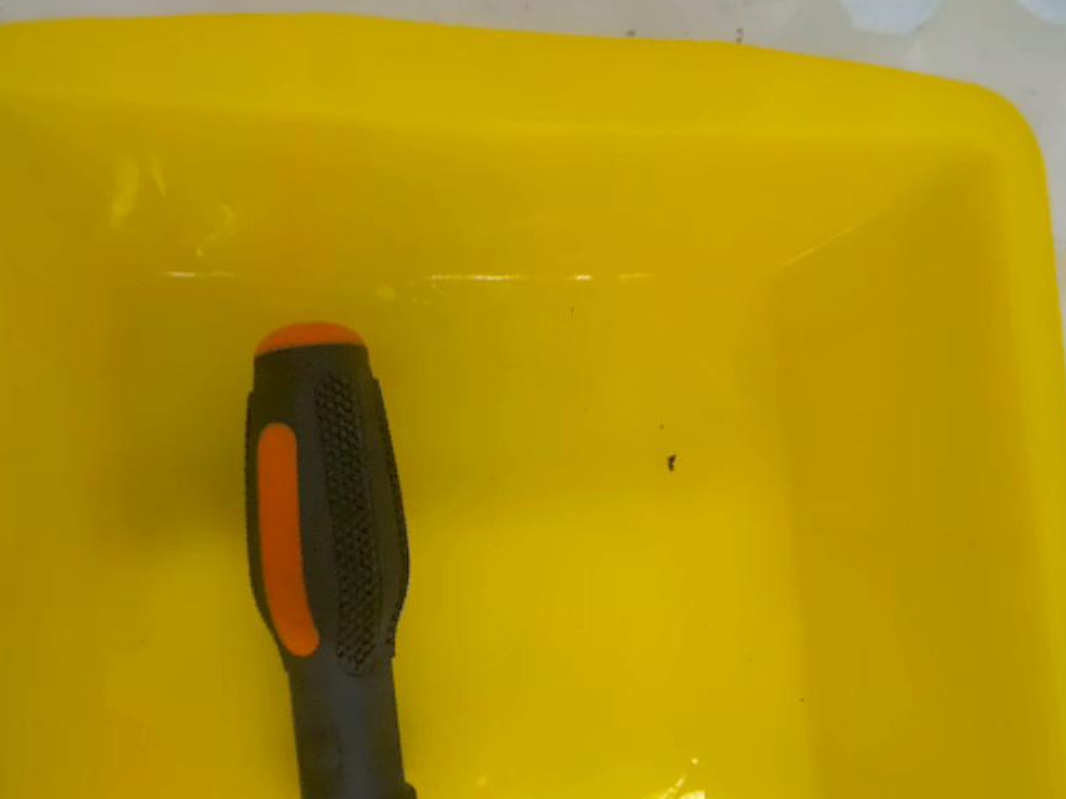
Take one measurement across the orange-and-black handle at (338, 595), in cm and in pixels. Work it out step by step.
Actual size ≈ 2.7 cm
Edge pixels: (259, 604), (404, 589)
Apparent size = sqrt((404 - 259)^2 + (604 - 589)^2) = 146 px
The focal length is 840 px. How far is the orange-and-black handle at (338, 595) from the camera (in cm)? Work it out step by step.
Distance from the camera = focal length * actual size / apparent size = 840 * 2.7 / 146 = 15.5 cm
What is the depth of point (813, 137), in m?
0.144
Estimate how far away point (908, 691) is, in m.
0.168
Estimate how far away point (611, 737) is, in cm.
19.4
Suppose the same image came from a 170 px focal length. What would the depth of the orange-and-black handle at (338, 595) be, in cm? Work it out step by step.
Distance from the camera = focal length * actual size / apparent size = 170 * 2.7 / 146 = 3.1 cm
